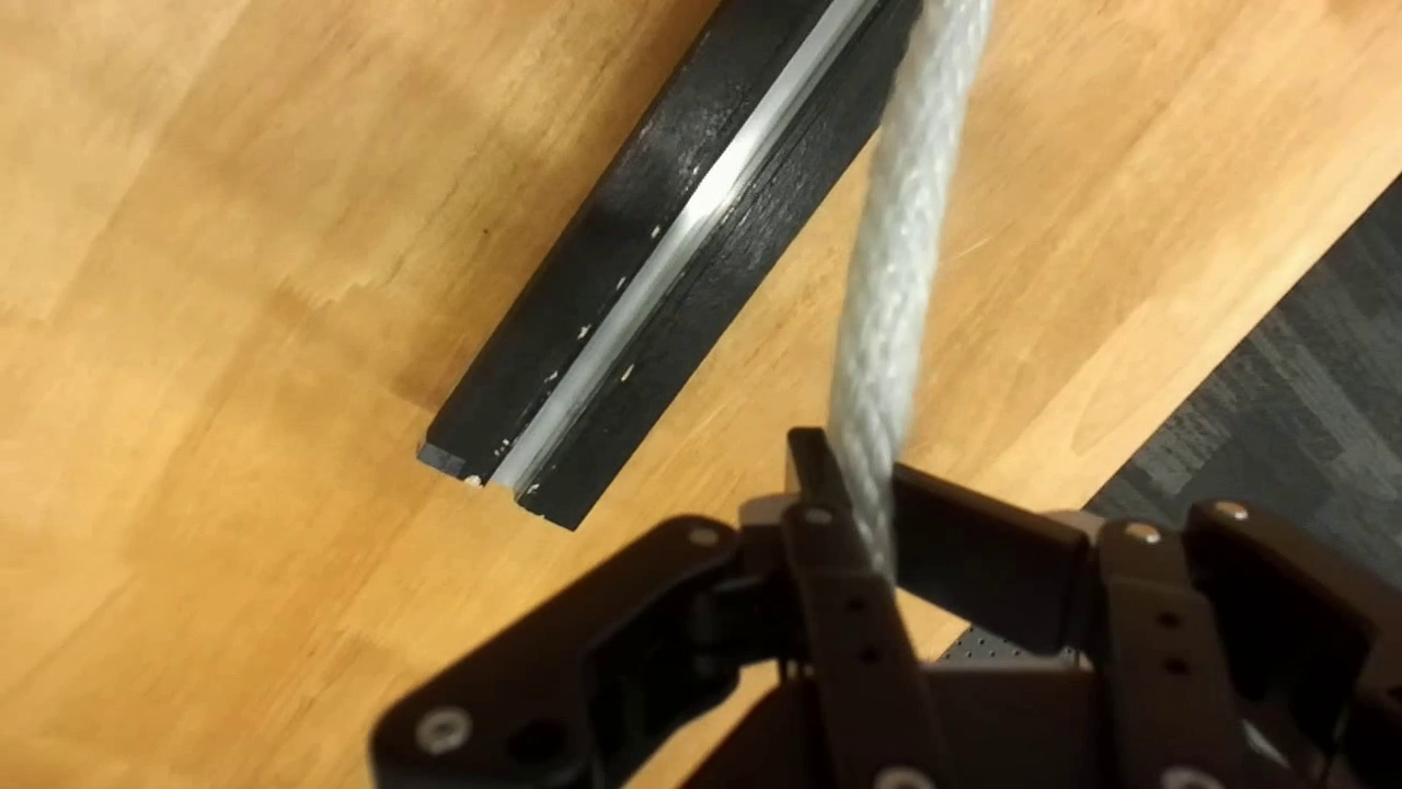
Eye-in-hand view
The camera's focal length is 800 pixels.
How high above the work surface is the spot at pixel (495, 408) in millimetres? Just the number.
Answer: 58
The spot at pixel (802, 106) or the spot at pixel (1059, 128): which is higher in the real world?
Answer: spot at pixel (802, 106)
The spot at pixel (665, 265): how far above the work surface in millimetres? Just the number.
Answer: 58
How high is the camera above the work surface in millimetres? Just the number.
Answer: 327
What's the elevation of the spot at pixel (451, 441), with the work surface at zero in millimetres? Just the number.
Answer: 57
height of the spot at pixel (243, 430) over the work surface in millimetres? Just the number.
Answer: 0
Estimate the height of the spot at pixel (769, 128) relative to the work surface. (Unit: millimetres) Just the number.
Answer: 57
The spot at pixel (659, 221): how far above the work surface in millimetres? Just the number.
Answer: 58
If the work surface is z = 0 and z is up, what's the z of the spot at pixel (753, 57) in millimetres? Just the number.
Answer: 57
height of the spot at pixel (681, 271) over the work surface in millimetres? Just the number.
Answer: 58
